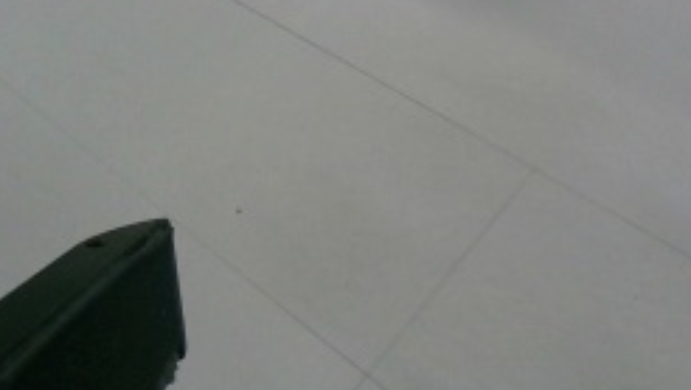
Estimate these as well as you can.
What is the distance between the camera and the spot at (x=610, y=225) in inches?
7.7 inches, roughly.

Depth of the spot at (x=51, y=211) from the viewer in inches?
It's roughly 9.5 inches from the lens.

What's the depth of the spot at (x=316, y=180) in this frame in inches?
Looks like 8.9 inches.

